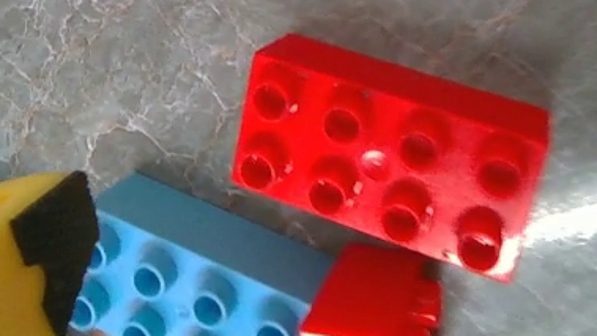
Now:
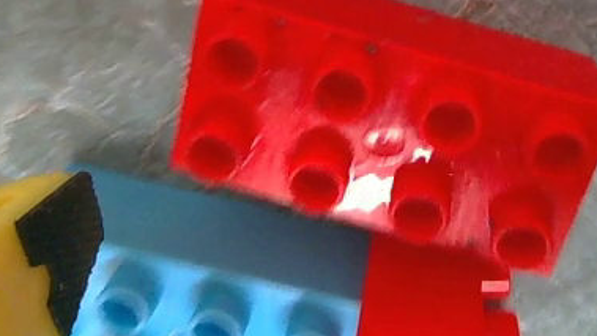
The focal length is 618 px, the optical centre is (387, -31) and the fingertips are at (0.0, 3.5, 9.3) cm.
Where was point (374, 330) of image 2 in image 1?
[316, 317]
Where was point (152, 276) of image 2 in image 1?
[174, 260]
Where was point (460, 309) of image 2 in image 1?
[388, 312]
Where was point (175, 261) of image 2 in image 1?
[191, 250]
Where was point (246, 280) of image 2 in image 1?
[238, 275]
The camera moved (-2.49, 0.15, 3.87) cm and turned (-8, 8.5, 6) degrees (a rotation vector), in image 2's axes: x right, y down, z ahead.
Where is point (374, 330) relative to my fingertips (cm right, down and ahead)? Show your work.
Match in image 1: (316, 317)
Lens distortion: small
Corrected for the turn = (316, 317) rotated by (8, -8.5, -6) degrees = (260, 227)
Shift in x = 260 - 374 = -114 px
Pixels from centre = 260 - 387 = -127 px
Depth = (focal length * move right - pixels from centre * move ahead) / shift = (618 * (-2.49) - (-127) * 3.87) / (-114) = (-1538.82 - (-491.49)) / (-114) = -1047.33 / (-114) = 9.2 cm
Right of the camera = (x - centre x) * depth / focal length = (374 - 387) * 9.2 / 618 = -0.2 cm
Down from the camera = (y - centre y) * depth / focal length = (330 - (-31)) * 9.2 / 618 = 5.4 cm
From the fingertips = (right, down, depth) - fingertips = (-0.2, 5.4, 9.2) - (0.0, 3.5, 9.3) = (-0.2, 1.9, -0.1) cm
Between the fingers? maybe
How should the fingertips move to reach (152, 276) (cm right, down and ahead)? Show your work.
Match in image 1: (174, 260)
Lens distortion: small
Corrected for the turn = (174, 260) rotated by (8, -8.5, -6) degrees = (109, 199)
Shift in y = 199 - 276 = -77 px
Pixels from centre = 199 - (-31) = 230 px
Depth = (focal length * move down - pixels from centre * move ahead) / shift = (618 * 0.15 - 230 * 3.87) / (-77) = (92.7 - 890.1) / (-77) = -797.4 / (-77) = 10.4 cm
Right of the camera = (x - centre x) * depth / focal length = (152 - 387) * 10.4 / 618 = -4.0 cm
Down from the camera = (y - centre y) * depth / focal length = (276 - (-31)) * 10.4 / 618 = 5.2 cm
From the fingertips = (right, down, depth) - fingertips = (-4.0, 5.2, 10.4) - (0.0, 3.5, 9.3) = (-4.0, 1.7, 1.1) cm
Between the fingers? no
